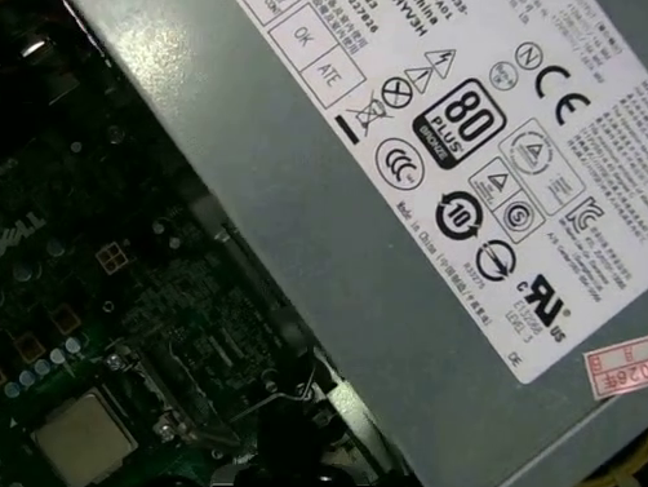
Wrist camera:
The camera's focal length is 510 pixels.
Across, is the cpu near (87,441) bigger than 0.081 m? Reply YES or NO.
NO.
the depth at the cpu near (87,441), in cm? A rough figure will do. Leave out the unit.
20
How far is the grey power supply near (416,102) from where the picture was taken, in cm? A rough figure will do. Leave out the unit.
7
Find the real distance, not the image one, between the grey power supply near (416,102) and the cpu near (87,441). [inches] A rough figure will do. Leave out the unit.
7
